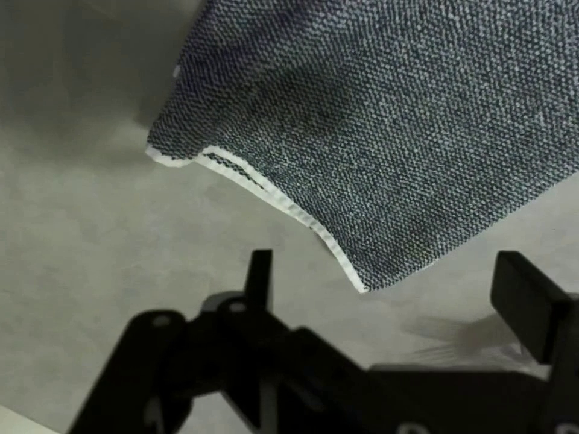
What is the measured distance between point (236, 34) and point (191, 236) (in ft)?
0.59

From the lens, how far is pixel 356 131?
289mm

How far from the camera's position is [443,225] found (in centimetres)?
31.4

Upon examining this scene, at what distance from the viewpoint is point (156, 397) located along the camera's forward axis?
0.291ft

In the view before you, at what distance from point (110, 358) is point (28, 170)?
316 mm

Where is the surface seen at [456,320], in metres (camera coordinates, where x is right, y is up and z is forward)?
(0.159, -0.099, 0.415)

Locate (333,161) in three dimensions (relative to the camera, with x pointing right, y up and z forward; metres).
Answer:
(0.031, 0.039, 0.305)

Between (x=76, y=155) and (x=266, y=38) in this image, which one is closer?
(x=266, y=38)

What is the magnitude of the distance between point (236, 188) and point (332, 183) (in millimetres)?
80

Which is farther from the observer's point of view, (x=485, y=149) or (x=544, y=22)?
(x=485, y=149)

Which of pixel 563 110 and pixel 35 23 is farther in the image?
pixel 35 23

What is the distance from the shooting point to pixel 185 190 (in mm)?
355

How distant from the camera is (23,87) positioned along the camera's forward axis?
31.8 cm

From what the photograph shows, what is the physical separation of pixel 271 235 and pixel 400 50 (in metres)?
0.18

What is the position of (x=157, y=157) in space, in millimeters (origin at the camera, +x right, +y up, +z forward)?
(-82, 37, 279)

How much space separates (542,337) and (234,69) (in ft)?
0.66

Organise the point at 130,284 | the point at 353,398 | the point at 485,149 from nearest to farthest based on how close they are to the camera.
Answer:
the point at 353,398 < the point at 485,149 < the point at 130,284

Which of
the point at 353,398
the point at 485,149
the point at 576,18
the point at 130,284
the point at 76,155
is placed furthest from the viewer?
the point at 130,284

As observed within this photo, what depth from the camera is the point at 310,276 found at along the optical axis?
0.40m

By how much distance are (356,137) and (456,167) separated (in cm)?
6.9

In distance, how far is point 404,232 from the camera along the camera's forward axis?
0.33 m

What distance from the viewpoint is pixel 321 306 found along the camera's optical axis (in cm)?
41.8

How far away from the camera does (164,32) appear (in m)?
0.29
